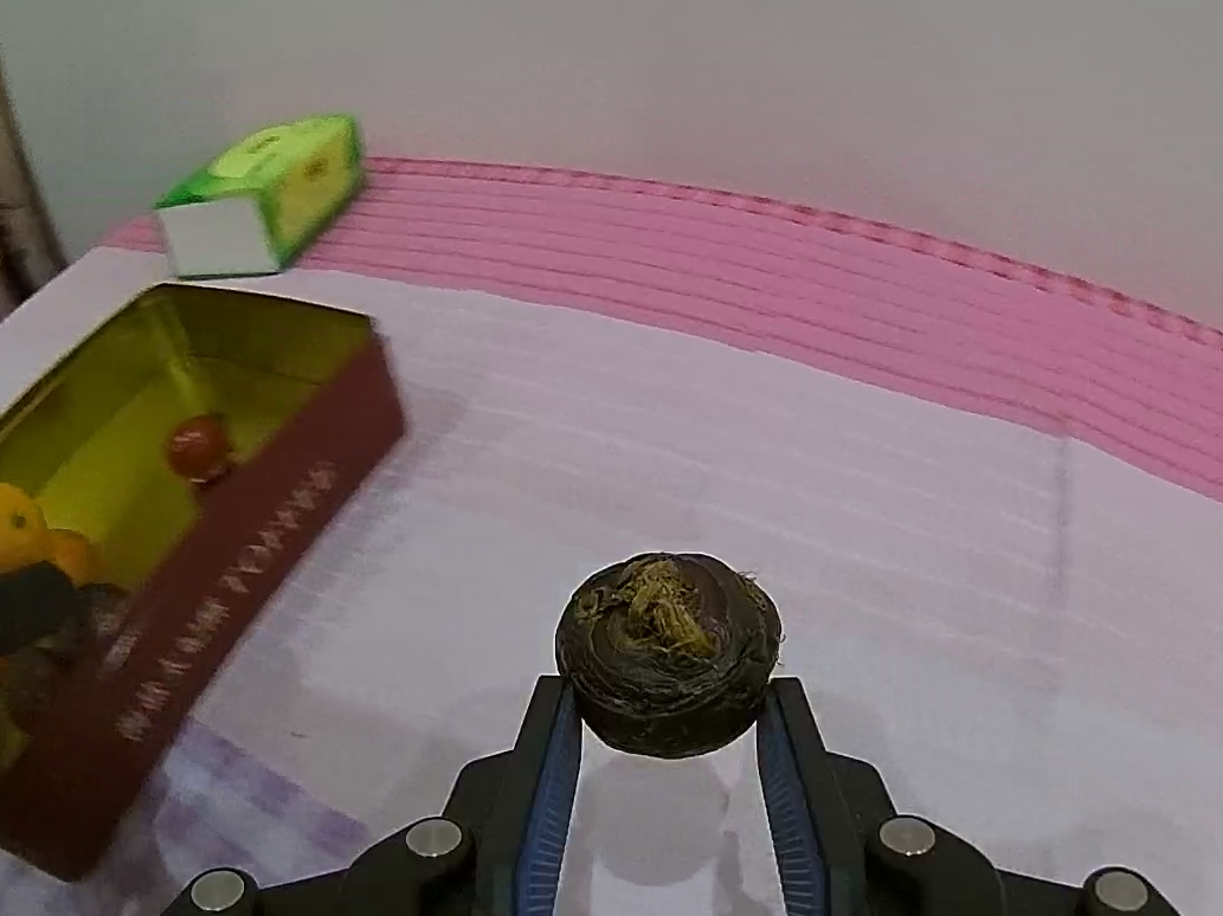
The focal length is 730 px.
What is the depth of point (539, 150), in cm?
46.4
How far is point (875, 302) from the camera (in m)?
0.360
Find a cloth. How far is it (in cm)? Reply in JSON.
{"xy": [1160, 619], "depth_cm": 22.9}
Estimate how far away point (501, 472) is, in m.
0.276
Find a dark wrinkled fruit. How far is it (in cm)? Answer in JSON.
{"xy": [668, 640], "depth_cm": 11.1}
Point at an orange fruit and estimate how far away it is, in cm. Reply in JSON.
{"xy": [76, 555], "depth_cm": 20.8}
